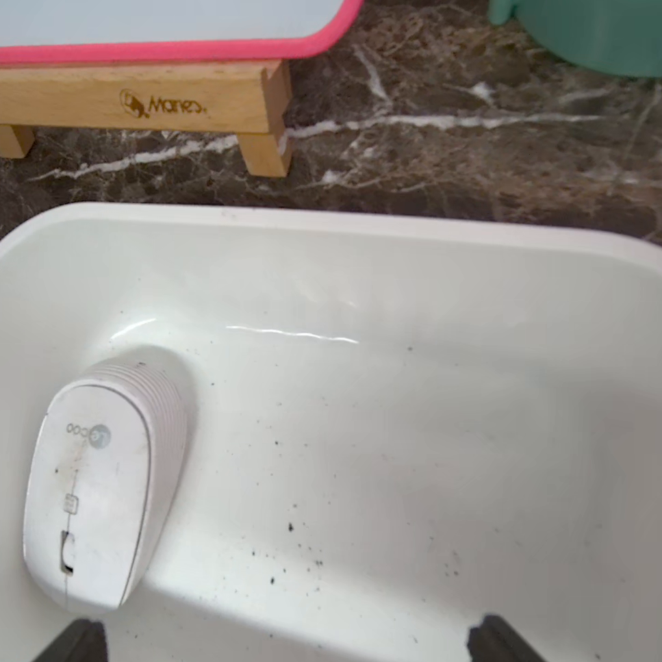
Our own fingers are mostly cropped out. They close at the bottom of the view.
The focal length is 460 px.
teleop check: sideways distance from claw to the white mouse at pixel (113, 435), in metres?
Left by 0.066 metres
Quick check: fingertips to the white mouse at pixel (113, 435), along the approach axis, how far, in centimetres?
Approx. 9.0 centimetres
